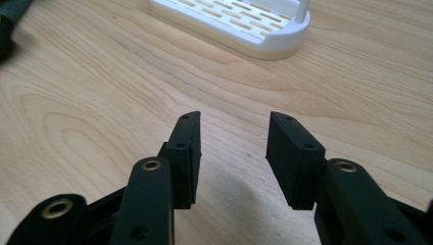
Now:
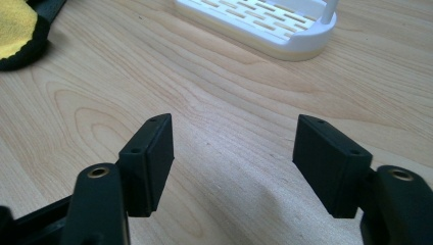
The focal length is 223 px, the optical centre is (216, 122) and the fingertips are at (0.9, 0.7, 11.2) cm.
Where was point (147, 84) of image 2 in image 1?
[122, 86]
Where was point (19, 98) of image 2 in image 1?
out of view
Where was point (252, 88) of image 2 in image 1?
[229, 88]
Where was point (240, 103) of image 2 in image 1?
[217, 104]
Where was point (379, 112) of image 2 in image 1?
[352, 109]
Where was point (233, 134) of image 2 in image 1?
[210, 135]
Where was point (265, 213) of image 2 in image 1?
[242, 215]
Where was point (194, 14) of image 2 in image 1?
[170, 14]
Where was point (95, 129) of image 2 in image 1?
[66, 134]
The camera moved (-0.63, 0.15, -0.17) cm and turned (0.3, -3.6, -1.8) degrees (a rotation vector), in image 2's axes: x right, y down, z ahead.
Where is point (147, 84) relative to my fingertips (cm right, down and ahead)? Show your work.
Match in image 1: (122, 86)
Lens distortion: small
Without the rotation = (122, 86) rotated by (-0.3, 3.6, 1.8) degrees = (139, 85)
Disparity in x = 139 - 147 = -8 px, too small to triangulate
Depth by eye ~ 17.6 cm
Right of the camera = (x - centre x) * depth / focal length = (147 - 216) * 17.6 / 223 = -5.4 cm
Down from the camera = (y - centre y) * depth / focal length = (84 - 122) * 17.6 / 223 = -3.0 cm
Offset = (right, down, depth) - fingertips = (-5.4, -3.0, 17.6) - (0.9, 0.7, 11.2) = (-6.3, -3.7, 6.4) cm
Would closing now pinch that exact spot? no
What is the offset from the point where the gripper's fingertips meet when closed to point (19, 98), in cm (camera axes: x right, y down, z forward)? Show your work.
Match in image 1: out of view, so can't triangulate
Depth by eye ~ 17.1 cm
Right of the camera = (x - centre x) * depth / focal length = (19 - 216) * 17.1 / 223 = -15.1 cm
Down from the camera = (y - centre y) * depth / focal length = (98 - 122) * 17.1 / 223 = -1.8 cm
Offset = (right, down, depth) - fingertips = (-15.1, -1.8, 17.1) - (0.9, 0.7, 11.2) = (-16.0, -2.5, 5.9) cm
Would closing now pinch that exact spot? no
